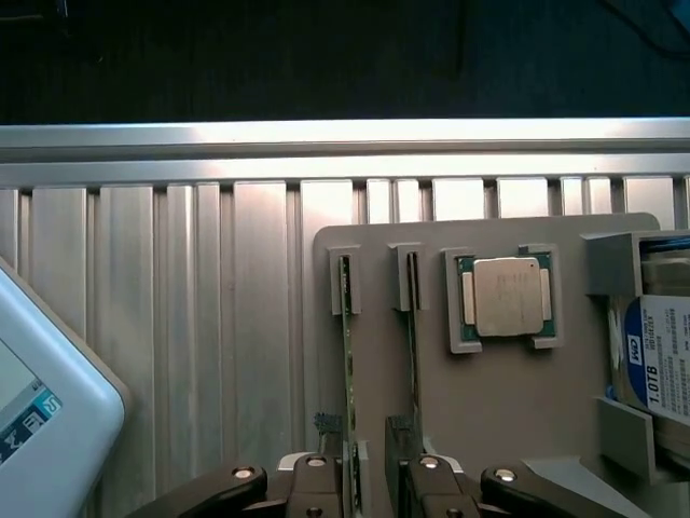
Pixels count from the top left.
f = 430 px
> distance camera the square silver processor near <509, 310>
Roughly 23 centimeters from the viewpoint.
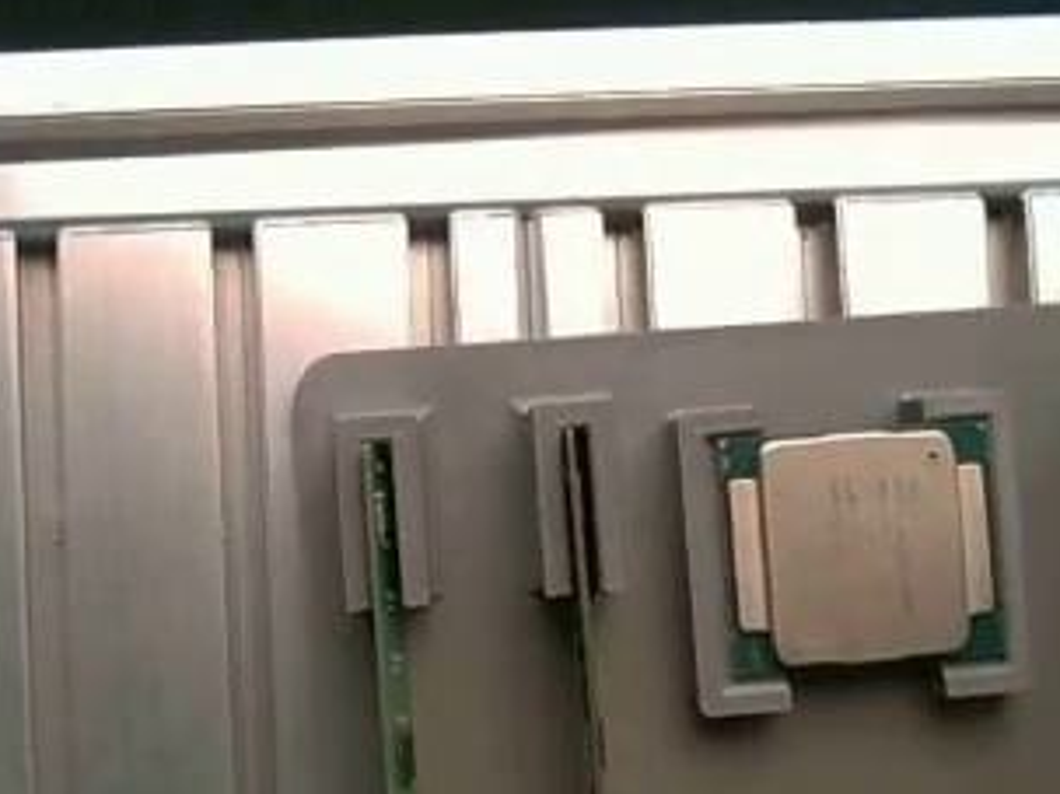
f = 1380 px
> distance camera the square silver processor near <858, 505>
Roughly 26 centimeters from the viewpoint.
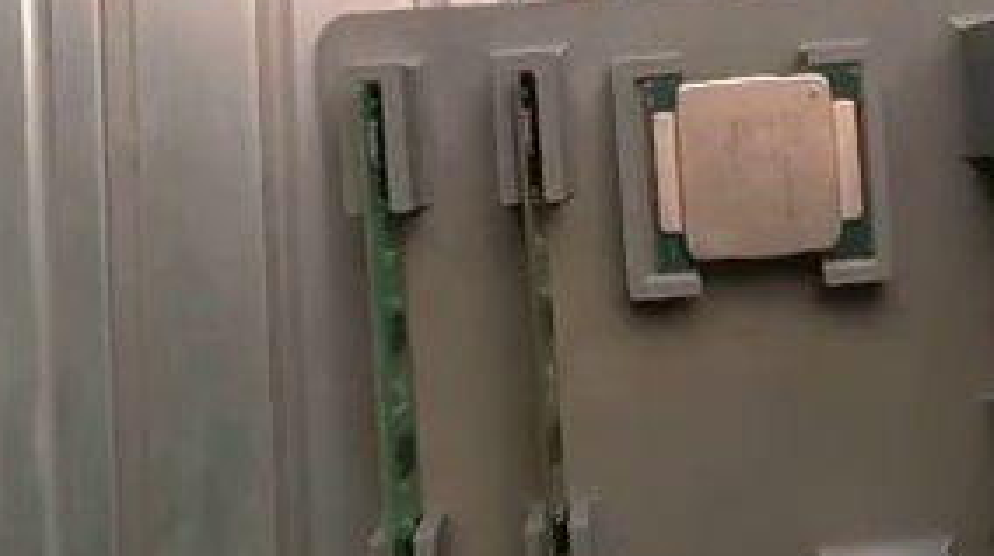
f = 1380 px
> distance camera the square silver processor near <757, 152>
Roughly 33 centimeters from the viewpoint.
